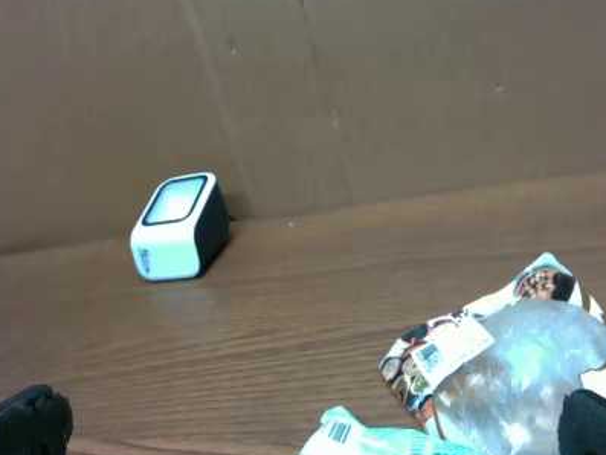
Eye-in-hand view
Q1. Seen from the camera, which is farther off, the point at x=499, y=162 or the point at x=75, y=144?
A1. The point at x=75, y=144.

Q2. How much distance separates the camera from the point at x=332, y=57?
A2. 0.570 metres.

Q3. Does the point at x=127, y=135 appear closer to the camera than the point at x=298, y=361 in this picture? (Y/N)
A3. N.

